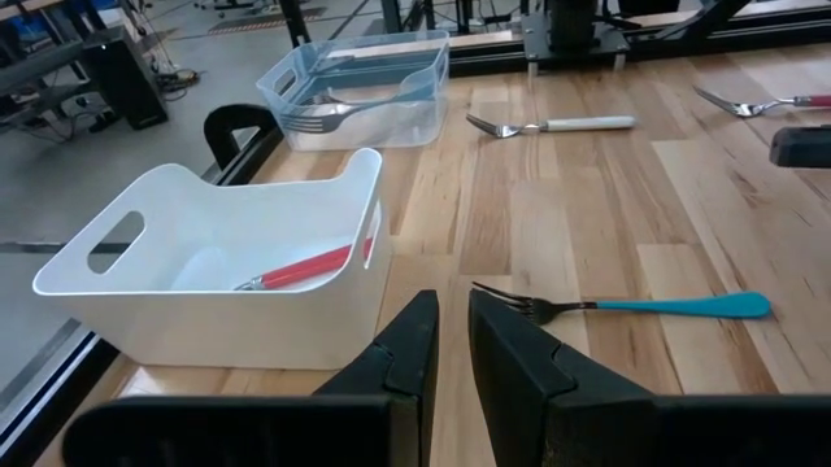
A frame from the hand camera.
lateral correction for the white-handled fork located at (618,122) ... right
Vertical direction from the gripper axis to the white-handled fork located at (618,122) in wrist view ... up
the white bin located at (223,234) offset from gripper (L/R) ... left 18.0cm
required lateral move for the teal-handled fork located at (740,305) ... right
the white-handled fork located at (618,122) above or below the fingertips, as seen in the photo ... above
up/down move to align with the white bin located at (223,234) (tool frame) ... down 6.7cm
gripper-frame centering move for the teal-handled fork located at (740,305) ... right 18.3cm; down 6.9cm
